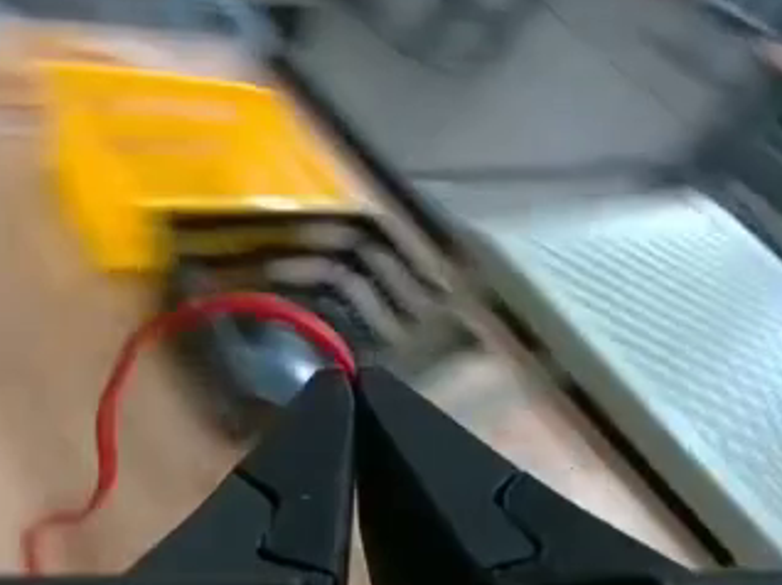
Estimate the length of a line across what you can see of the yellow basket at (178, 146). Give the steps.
Physical size ≈ 15.4 cm
Edges: (54, 173), (309, 131)
Size in the image = sqrt((309 - 54)^2 + (173 - 131)^2) = 258 px
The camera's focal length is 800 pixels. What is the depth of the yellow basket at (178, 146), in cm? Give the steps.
Depth = focal length * physical size / size in the image = 800 * 15.4 / 258 = 47.8 cm
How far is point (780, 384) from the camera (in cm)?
33.0
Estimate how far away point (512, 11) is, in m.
3.741
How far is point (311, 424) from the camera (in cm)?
8.6
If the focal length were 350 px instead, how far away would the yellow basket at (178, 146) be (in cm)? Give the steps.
Depth = focal length * physical size / size in the image = 350 * 15.4 / 258 = 20.9 cm
